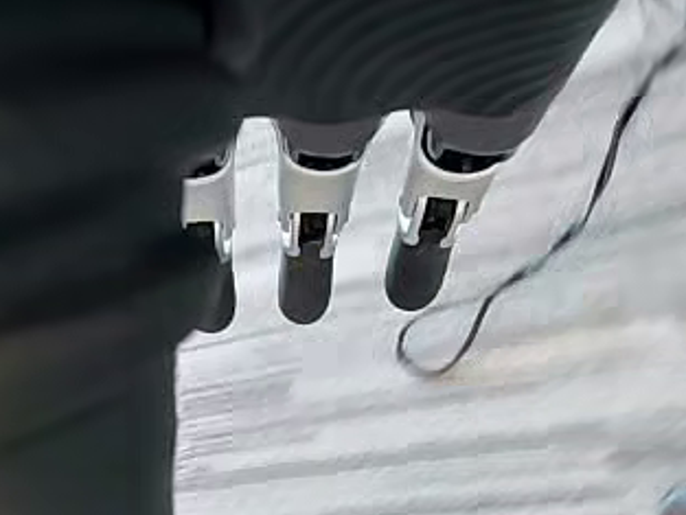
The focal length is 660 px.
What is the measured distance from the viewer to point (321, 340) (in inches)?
22.78

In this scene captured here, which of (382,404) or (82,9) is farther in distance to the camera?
(382,404)

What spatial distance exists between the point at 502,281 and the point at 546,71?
0.466 metres

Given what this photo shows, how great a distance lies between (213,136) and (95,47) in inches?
0.74

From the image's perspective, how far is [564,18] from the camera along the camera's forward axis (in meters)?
0.089

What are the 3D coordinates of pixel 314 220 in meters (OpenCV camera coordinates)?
(-0.007, -0.009, 0.168)

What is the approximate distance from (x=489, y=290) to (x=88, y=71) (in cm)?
52.3

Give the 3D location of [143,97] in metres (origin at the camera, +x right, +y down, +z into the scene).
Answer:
(-0.017, -0.013, 0.057)

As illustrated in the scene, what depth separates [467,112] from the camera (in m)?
0.108

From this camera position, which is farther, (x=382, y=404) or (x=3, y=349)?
(x=382, y=404)

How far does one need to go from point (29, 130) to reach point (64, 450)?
28 millimetres

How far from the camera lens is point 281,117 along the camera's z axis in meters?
0.097

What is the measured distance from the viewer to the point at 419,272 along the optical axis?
175mm

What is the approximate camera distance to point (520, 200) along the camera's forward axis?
572mm

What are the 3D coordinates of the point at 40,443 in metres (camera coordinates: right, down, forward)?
(-0.027, 0.017, 0.055)

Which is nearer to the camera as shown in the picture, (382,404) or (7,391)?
(7,391)

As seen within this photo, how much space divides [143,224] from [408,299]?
130 mm

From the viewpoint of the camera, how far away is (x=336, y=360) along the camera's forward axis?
570 mm

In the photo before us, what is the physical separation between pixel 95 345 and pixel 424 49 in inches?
2.14

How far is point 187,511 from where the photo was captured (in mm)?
565

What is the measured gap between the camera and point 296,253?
0.581 ft
